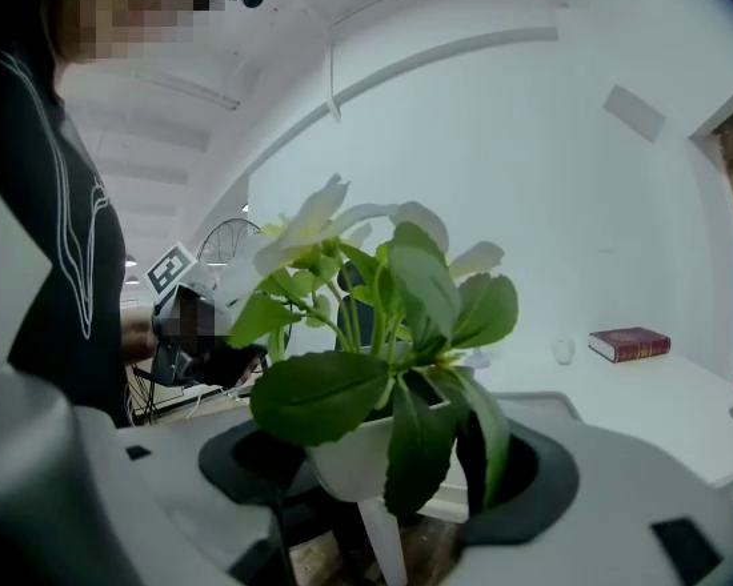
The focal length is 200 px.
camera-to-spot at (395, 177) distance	0.777 m
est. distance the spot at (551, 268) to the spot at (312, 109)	1.469 m
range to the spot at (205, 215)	2.057 m
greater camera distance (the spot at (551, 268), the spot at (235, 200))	the spot at (235, 200)
